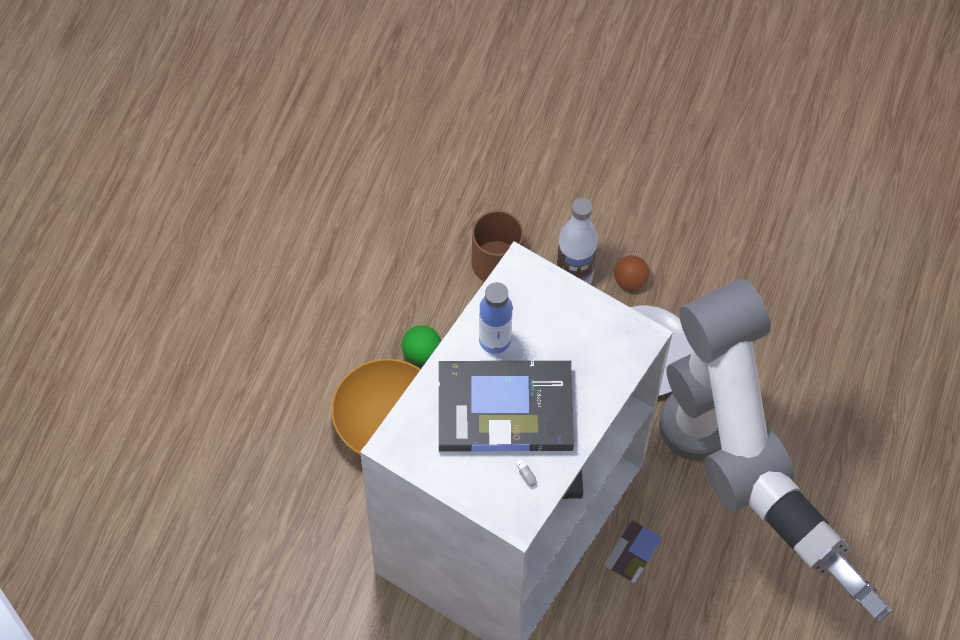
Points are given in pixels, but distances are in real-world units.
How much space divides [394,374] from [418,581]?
0.364 m

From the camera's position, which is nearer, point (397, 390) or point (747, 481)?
point (747, 481)

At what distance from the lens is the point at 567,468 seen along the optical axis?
99.45 inches

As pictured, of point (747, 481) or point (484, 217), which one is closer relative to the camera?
point (747, 481)

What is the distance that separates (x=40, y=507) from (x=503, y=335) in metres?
0.872

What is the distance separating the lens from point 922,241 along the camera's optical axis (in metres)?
3.217

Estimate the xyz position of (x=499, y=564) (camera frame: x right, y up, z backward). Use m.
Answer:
(0.026, -0.321, -2.573)

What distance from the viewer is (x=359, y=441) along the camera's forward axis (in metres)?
3.036

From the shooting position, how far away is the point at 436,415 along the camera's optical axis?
255.7cm

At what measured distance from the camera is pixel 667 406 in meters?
3.044

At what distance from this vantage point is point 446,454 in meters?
2.533

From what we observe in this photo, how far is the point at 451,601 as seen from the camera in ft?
9.329

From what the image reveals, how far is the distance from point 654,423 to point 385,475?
653 millimetres

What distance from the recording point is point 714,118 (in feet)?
10.888

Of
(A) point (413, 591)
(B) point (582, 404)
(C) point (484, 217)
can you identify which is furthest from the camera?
(C) point (484, 217)

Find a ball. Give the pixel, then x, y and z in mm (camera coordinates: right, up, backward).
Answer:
(631, 272), at (241, 76, -3126)

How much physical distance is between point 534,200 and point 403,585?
0.705 meters

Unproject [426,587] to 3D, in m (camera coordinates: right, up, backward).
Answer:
(-0.078, -0.390, -2.861)
